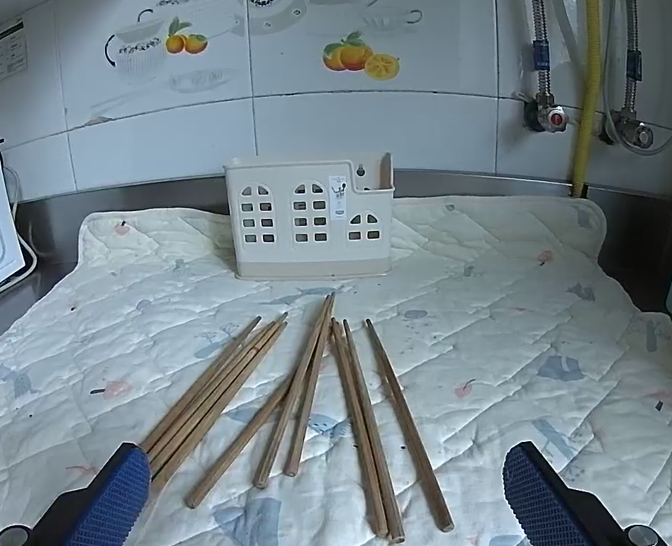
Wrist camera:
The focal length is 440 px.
Point x=248, y=117 lies at roughly 577mm from the camera.
Comparing point x=419, y=200 with point x=188, y=315, the nearer to the camera is point x=188, y=315.
Point x=646, y=94 appears at a camera distance of 468mm.
Point x=186, y=118 sits 583mm from the camera.
Along the optical axis, point x=610, y=176 is offset behind point x=447, y=511 by 322mm.
